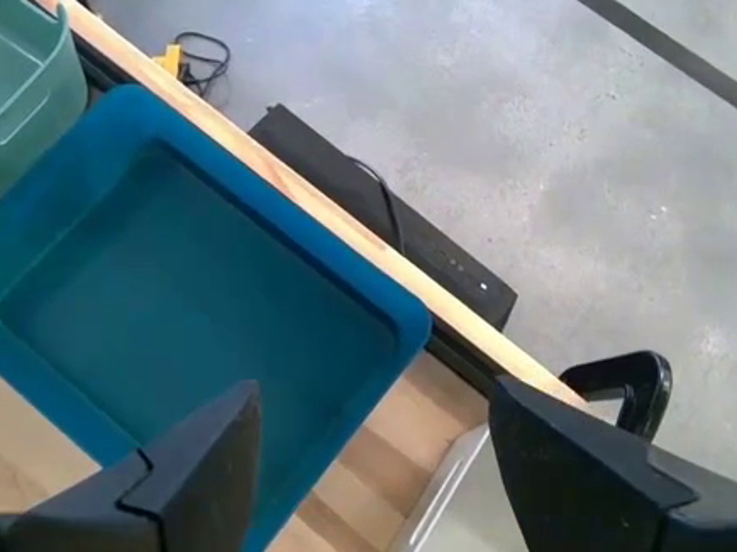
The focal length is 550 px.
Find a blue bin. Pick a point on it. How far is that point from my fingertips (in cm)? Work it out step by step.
Where the fingertips would meet: pixel (382, 399), depth ≈ 10.9 cm
Blue bin: pixel (143, 285), depth ≈ 38.9 cm
Forward = object depth - fingertip depth = 38.9 - 10.9 = 28.0 cm
Right of the fingertips ≈ -14.3 cm
Down from the fingertips ≈ -3.3 cm
Distance = √(forward² + right² + down²) = √(28.0² + (-14.3)² + (-3.3)²) = 31.6 cm
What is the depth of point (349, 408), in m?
0.368
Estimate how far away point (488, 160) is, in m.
1.384
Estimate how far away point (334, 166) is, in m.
0.807
